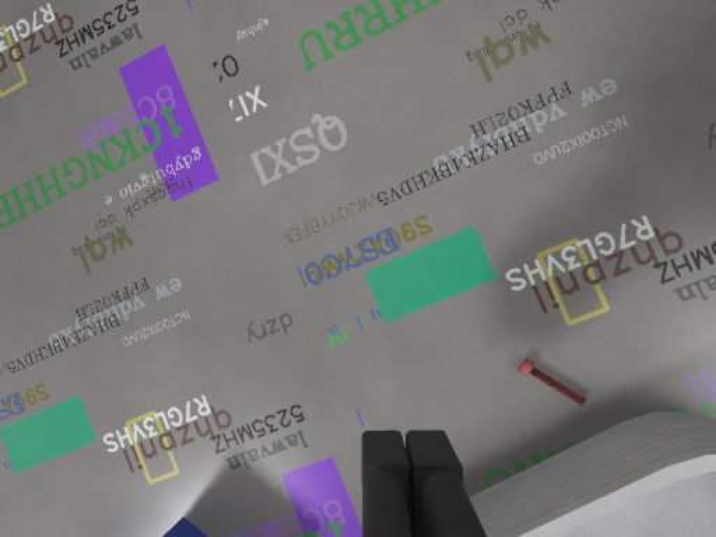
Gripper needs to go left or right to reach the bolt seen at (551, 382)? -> right
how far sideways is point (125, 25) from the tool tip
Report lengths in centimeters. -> left by 10.5 cm
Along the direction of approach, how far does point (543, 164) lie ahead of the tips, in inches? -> 1.9 in
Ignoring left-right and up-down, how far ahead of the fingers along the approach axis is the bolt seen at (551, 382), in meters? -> 0.044 m
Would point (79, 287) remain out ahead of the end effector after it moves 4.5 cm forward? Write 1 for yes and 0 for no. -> 1
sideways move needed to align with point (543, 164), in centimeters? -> right by 5.2 cm
